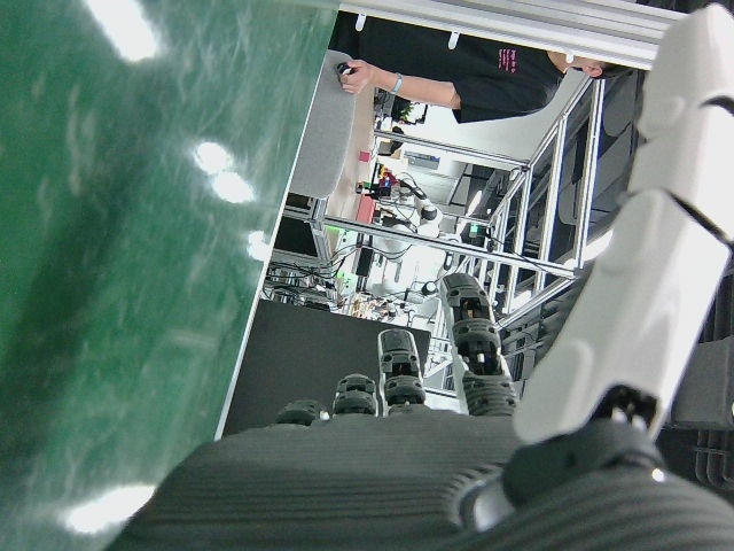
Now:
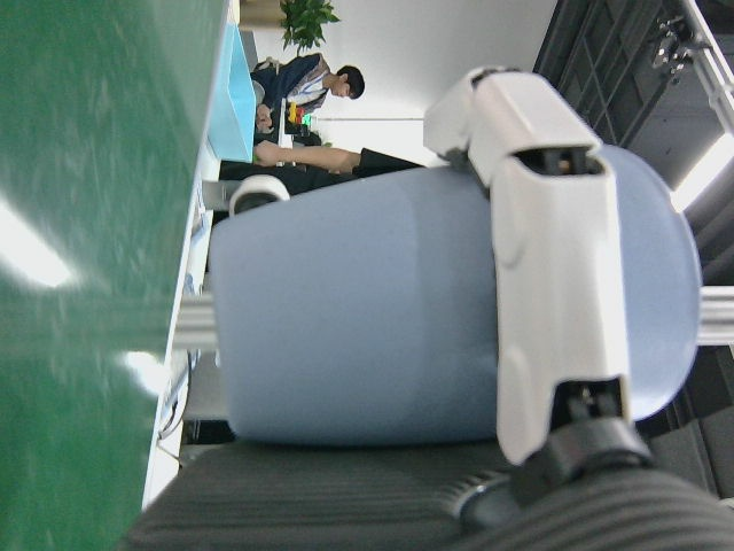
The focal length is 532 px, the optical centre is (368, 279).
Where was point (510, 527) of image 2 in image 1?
on the gripper
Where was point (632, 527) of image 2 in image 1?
on the gripper
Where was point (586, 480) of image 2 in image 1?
on the gripper
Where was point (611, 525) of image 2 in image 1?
on the gripper
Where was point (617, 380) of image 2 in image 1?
on the gripper
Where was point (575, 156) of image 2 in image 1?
on the gripper
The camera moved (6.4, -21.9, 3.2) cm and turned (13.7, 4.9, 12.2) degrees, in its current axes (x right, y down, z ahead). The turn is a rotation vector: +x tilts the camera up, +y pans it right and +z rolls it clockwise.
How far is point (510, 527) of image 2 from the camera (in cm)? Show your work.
Match in image 1: it moves with the camera, so can't triangulate
Depth by eye ≈ 7.3 cm
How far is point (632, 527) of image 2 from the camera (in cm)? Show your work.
Match in image 1: it moves with the camera, so can't triangulate
Depth by eye ≈ 6.5 cm
